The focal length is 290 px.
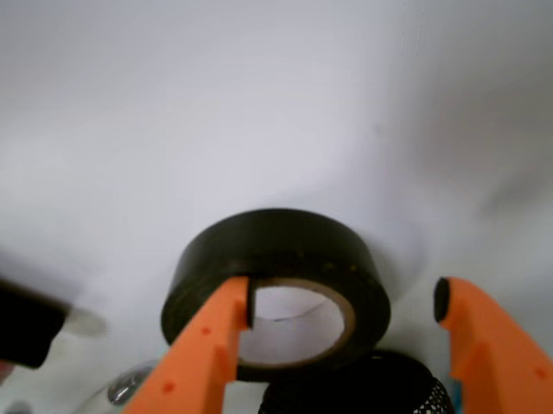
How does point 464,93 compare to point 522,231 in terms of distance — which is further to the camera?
point 522,231

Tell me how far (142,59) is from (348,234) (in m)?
0.061

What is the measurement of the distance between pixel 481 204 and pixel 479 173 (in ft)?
0.034

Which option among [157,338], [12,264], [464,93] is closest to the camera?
[464,93]

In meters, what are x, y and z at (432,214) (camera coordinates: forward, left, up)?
(0.081, -0.040, -0.001)

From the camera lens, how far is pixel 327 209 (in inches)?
3.07

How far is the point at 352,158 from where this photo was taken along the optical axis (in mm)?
69

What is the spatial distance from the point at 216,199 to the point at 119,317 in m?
0.062

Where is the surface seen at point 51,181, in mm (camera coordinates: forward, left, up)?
(69, 55, 7)

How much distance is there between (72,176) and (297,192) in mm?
53

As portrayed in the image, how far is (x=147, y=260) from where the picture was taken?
8.6cm

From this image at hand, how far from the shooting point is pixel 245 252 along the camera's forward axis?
2.76 inches

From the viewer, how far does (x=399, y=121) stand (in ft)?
0.212

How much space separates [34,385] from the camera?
0.127 meters

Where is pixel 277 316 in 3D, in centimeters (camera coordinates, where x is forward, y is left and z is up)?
(10.3, 0.3, -3.7)

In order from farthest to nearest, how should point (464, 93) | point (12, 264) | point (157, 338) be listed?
point (157, 338) → point (12, 264) → point (464, 93)

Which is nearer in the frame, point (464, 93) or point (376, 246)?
point (464, 93)

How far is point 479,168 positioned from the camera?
0.238 ft

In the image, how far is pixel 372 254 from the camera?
0.290ft

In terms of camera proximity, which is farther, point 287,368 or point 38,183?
point 287,368

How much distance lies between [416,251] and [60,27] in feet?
0.322

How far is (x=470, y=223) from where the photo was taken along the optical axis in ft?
0.273

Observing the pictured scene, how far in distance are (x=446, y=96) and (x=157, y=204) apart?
0.232ft
